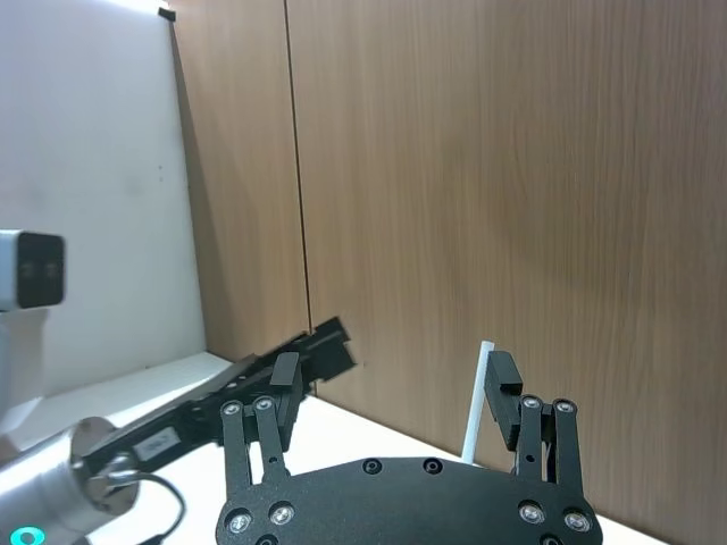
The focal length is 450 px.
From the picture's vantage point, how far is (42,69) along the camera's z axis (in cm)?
71.4

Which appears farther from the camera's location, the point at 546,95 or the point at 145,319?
the point at 145,319

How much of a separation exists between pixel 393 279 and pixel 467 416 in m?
0.18

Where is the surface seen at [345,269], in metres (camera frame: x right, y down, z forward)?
(-0.027, -0.004, 0.604)

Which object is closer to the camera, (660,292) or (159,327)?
(660,292)

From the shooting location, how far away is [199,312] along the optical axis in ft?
3.14

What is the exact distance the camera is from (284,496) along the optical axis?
0.357 feet

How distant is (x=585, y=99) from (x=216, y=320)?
0.77m

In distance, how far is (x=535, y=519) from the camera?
0.329 ft

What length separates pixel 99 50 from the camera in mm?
765

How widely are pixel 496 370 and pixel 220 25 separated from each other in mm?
760

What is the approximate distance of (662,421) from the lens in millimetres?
362

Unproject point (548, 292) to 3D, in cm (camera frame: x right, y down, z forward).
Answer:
(16.8, 1.8, 41.1)

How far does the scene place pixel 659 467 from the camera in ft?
1.21

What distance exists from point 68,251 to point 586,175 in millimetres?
808

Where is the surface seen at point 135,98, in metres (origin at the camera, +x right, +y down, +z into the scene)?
(-0.424, -0.321, 0.815)

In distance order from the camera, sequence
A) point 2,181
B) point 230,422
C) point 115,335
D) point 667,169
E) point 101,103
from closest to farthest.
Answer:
point 230,422 → point 667,169 → point 2,181 → point 101,103 → point 115,335

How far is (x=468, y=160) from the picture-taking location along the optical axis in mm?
445

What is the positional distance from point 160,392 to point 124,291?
214 mm

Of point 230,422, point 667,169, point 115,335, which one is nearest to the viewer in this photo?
point 230,422

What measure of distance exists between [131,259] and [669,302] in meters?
0.85

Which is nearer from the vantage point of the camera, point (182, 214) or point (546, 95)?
point (546, 95)

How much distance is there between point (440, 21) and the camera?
1.448 feet
